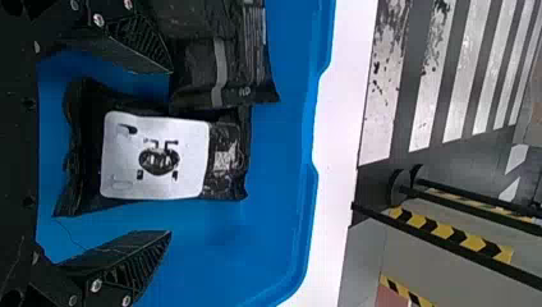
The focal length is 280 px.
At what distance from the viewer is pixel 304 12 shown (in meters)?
0.208

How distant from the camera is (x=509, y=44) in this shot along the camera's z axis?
11.522ft

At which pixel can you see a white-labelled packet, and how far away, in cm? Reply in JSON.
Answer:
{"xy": [154, 159], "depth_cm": 18.1}

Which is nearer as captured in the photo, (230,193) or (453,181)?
(230,193)

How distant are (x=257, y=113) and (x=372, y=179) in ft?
6.326

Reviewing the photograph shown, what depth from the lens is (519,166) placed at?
6105mm

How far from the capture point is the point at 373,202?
2.099 metres

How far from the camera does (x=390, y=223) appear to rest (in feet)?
4.915

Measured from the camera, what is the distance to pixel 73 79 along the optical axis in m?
0.175

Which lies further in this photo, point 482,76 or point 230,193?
point 482,76

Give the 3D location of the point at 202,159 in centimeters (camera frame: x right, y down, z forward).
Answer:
(-5.1, 0.5, 20.5)

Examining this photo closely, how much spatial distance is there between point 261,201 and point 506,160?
6488 mm

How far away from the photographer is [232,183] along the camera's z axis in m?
0.237

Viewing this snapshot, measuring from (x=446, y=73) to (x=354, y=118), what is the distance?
2616 millimetres

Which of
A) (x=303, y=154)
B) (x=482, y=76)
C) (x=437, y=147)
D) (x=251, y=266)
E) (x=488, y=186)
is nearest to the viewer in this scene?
(x=303, y=154)

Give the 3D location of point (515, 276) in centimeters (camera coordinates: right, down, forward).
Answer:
(97.9, 50.0, 110.0)

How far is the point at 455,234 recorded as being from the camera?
6.541ft

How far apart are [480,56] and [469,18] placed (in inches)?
24.30
